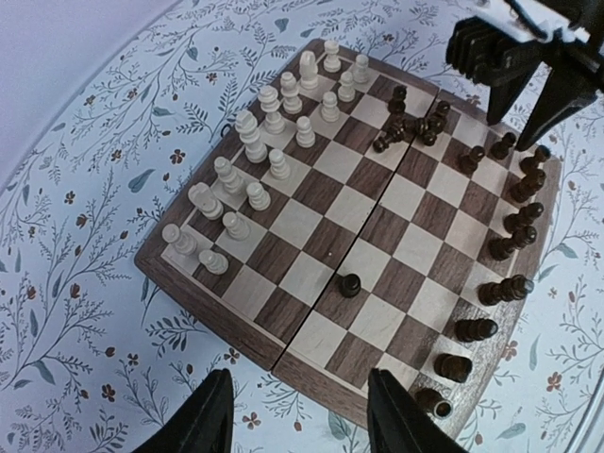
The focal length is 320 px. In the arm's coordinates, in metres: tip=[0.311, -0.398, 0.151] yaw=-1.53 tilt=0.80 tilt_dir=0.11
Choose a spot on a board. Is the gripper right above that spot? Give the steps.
Board: pixel (311, 226)
Where the gripper would land: (314, 359)
Error right in the image ≈ -0.001 m
Error up in the image ≈ 0.094 m
Image right, in the arm's axes = (cos(yaw), sin(yaw)) = (cos(-1.53), sin(-1.53)) = (0.041, -0.999)
Image up, in the arm's axes = (-sin(yaw), cos(yaw)) = (0.999, 0.041)
Move = error right * image right + error up * image up = -0.001 * (0.041, -0.999) + 0.094 * (0.999, 0.041) = (0.094, 0.005) m
New position = tip + move = (0.311, -0.398) + (0.094, 0.005) = (0.405, -0.393) m
Length of the move = sqrt(0.094^2 + 0.005^2) = 0.094 m
Lined up (within 0.02 m)? 0.094 >= 0.02, so no
